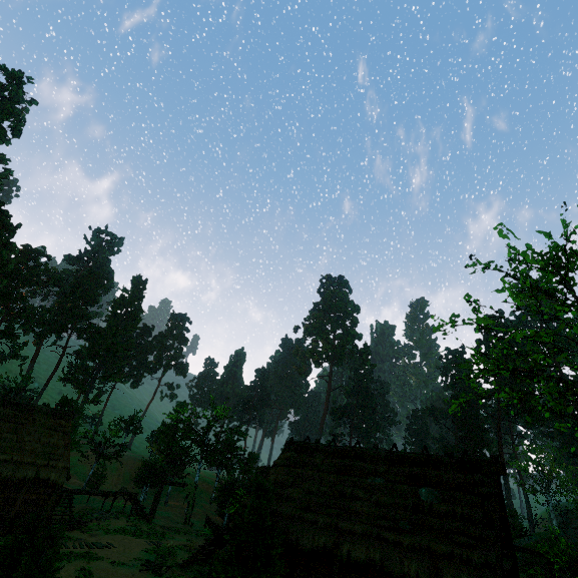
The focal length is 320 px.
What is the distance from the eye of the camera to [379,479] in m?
16.3

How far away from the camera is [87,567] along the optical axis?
56.7ft

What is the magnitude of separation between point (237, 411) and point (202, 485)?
59.9 feet

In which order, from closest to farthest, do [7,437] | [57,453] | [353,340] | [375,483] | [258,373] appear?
[375,483]
[7,437]
[57,453]
[353,340]
[258,373]

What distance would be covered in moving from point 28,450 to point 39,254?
43899mm

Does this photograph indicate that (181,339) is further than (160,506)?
Yes

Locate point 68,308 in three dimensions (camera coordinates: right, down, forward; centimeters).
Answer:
(-3989, 358, 5934)

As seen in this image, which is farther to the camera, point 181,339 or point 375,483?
point 181,339

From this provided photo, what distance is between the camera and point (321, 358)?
7305 cm

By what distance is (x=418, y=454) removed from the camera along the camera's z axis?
1726 centimetres

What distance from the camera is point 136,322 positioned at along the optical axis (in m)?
65.6

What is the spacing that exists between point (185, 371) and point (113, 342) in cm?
1992

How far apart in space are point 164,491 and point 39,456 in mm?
34254

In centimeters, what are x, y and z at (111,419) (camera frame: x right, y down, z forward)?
(-4339, 3210, 7922)

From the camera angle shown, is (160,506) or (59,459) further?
(160,506)

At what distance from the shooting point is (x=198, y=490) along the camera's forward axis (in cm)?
5483

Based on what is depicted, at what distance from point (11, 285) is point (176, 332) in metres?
31.1

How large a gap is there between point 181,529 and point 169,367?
43.1 m

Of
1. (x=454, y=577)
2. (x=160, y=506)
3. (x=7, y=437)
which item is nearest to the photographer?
(x=454, y=577)

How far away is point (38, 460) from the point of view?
23055 mm

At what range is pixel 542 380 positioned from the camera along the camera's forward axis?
11.3m

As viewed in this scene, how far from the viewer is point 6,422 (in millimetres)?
23750

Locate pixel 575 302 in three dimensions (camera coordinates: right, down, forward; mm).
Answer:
(10259, 483, 11149)
